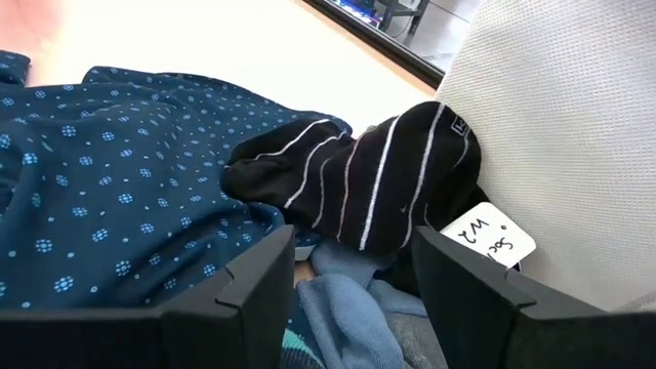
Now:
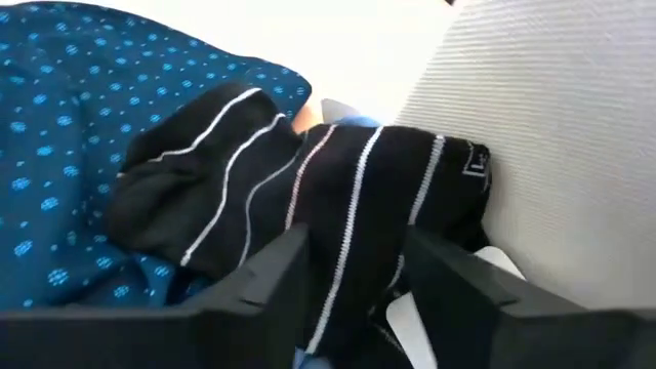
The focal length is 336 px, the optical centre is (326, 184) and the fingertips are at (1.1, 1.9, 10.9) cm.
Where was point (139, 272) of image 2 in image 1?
[258, 211]
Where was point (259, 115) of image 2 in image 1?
[331, 130]
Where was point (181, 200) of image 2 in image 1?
[277, 178]
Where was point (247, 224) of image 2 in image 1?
[321, 183]
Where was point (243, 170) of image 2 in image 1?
[320, 156]
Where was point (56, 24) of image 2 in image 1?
[178, 85]
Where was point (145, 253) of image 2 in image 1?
[259, 201]
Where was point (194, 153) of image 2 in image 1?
[284, 154]
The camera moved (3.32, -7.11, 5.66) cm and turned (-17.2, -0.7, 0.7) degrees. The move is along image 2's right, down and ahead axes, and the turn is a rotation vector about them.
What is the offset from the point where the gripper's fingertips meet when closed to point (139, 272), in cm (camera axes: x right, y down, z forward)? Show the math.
In image 1: (258, 211)
Lens distortion: small
Without the rotation = (258, 211) rotated by (17.2, 0.7, -0.7) degrees = (261, 110)
Parallax in y = 110 − 272 = -162 px
Pixels from centre = 110 − 184 = -74 px
Depth = (focal length × move down − pixels from centre × move ahead) / parallax = (336 × (-7.11) − (-74) × 5.66) / (-162) = (-2388.96 − (-418.84)) / (-162) = -1970.12 / (-162) = 12.2 cm
Right of the camera = (x − centre x) × depth / focal length = (139 − 326) × 12.2 / 336 = -6.8 cm
Down from the camera = (y − centre y) × depth / focal length = (272 − 184) × 12.2 / 336 = 3.2 cm
From the fingertips = (right, down, depth) − fingertips = (-6.8, 3.2, 12.2) − (1.1, 1.9, 10.9) = (-7.9, 1.3, 1.3) cm
Between the fingers? no
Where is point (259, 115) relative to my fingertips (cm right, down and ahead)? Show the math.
In image 1: (331, 130)
Lens distortion: small
Without the rotation = (331, 130) rotated by (17.2, 0.7, -0.7) degrees = (334, 18)
Parallax in y = 18 − 115 = -97 px
Pixels from centre = 18 − 184 = -166 px
Depth = (focal length × move down − pixels from centre × move ahead) / parallax = (336 × (-7.11) − (-166) × 5.66) / (-97) = (-2388.96 − (-939.56)) / (-97) = -1449.4 / (-97) = 14.9 cm
Right of the camera = (x − centre x) × depth / focal length = (259 − 326) × 14.9 / 336 = -3.0 cm
Down from the camera = (y − centre y) × depth / focal length = (115 − 184) × 14.9 / 336 = -3.1 cm
From the fingertips = (right, down, depth) − fingertips = (-3.0, -3.1, 14.9) − (1.1, 1.9, 10.9) = (-4.1, -5.0, 4.0) cm
Between the fingers? no
